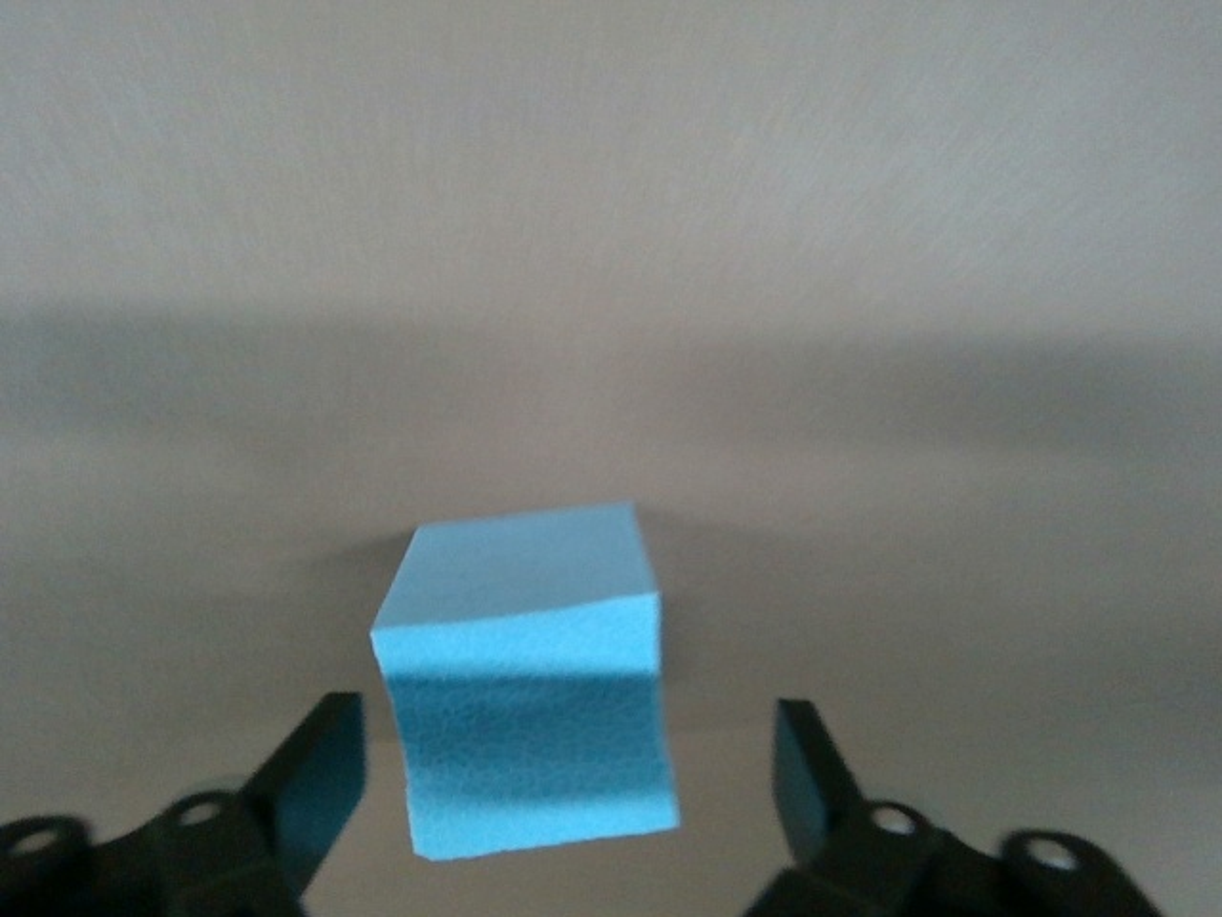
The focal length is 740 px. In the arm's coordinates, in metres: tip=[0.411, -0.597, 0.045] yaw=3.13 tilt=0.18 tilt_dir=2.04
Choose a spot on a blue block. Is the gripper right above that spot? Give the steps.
Blue block: at (516, 635)
Where the gripper would land: (570, 746)
Gap right in the picture ≈ -0.009 m
Gap up in the picture ≈ 0.034 m
Picture right, in the arm's axes = (cos(yaw), sin(yaw)) = (cos(3.13), sin(3.13)) = (-1.000, 0.012)
Picture up, in the arm's axes = (-sin(yaw), cos(yaw)) = (-0.012, -1.000)
Move = gap right · picture right + gap up · picture up = -0.009 · (-1.000, 0.012) + 0.034 · (-0.012, -1.000) = (0.009, -0.034) m
Goal = tip + move = (0.411, -0.597) + (0.009, -0.034) = (0.420, -0.631) m
Distance to move = √(0.009² + (-0.034)²) = 0.035 m
Lined up (within 0.02 m)? 0.035 ≥ 0.02, so no
